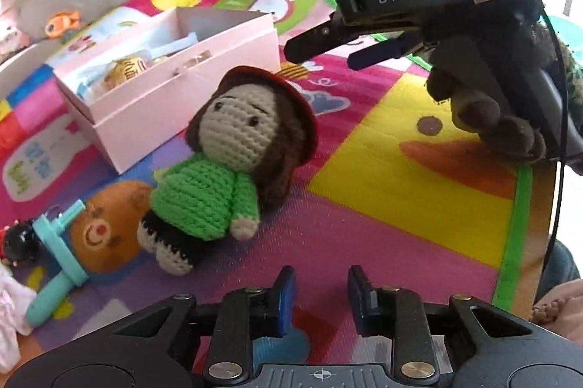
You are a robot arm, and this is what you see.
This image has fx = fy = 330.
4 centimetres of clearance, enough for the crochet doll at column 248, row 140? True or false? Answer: False.
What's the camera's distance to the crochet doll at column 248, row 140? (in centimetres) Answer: Approximately 17.2 centimetres.
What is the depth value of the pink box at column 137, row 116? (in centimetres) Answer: Approximately 22.2 centimetres.
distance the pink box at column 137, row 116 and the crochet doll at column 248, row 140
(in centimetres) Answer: Approximately 12.1 centimetres.
